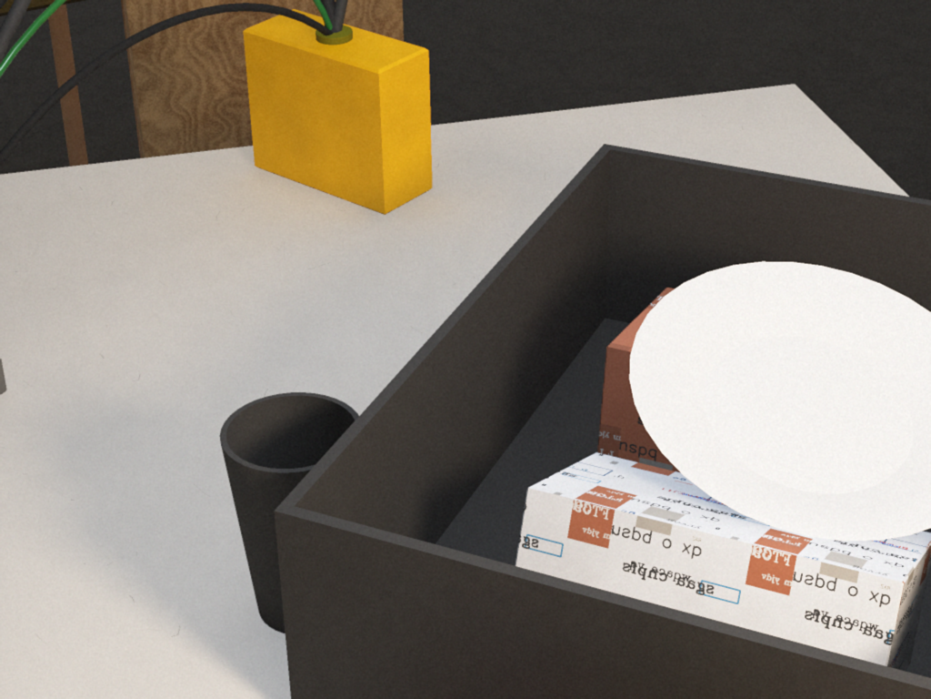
which nearer the spot at pixel <256, 287> or the plate at <794, 397>: The plate at <794, 397>
distance between the spot at pixel <587, 262> and the plate at <794, 397>: 0.225 meters
farther one between the spot at pixel <345, 173> and the spot at pixel <587, 262>: The spot at pixel <345, 173>
distance camera to the spot at pixel <400, 606>: 0.752 meters
range to the spot at pixel <252, 541>: 0.843 meters
closer: the spot at pixel <332, 603> or the spot at pixel <443, 113>: The spot at pixel <332, 603>
